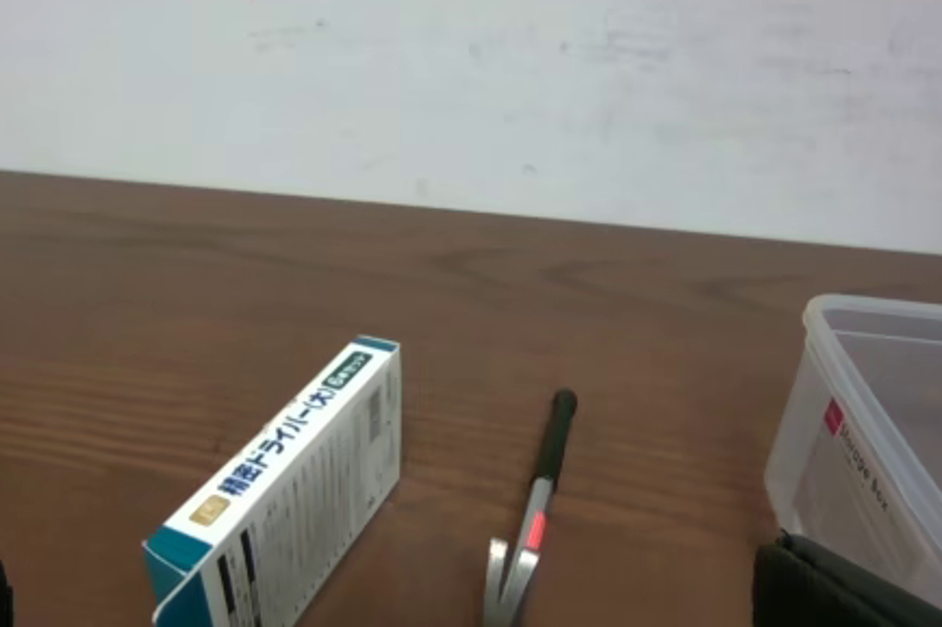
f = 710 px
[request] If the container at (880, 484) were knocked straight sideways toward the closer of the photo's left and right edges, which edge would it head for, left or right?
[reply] right
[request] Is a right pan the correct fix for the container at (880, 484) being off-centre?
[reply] yes
